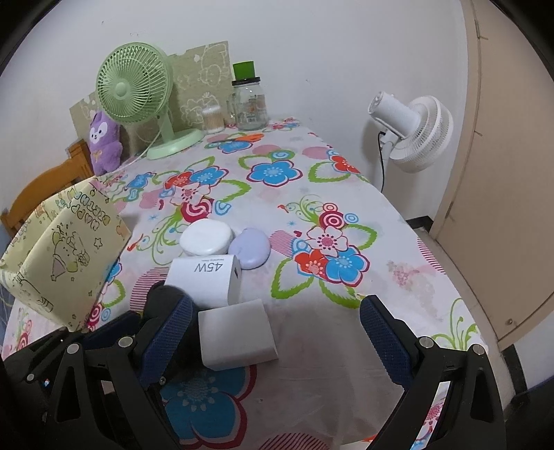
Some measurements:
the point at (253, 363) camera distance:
0.122 m
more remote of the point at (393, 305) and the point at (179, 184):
the point at (179, 184)
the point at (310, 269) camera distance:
0.178 m
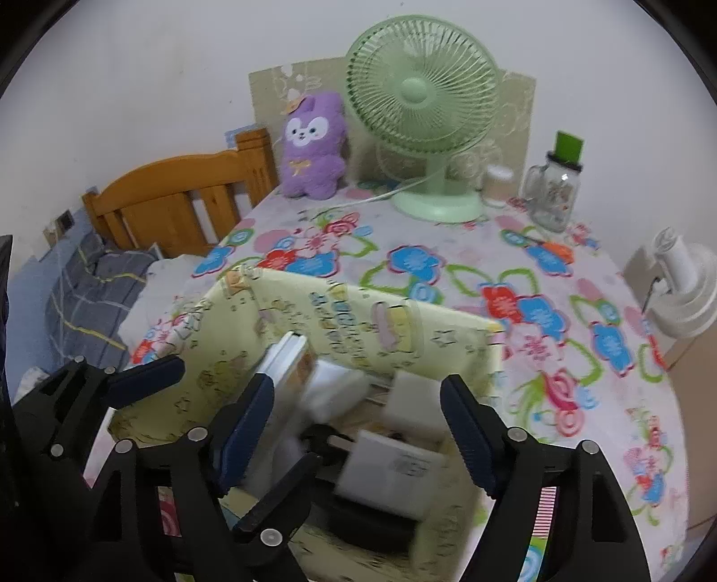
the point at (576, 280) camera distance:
0.311 m
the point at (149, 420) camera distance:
0.130 m
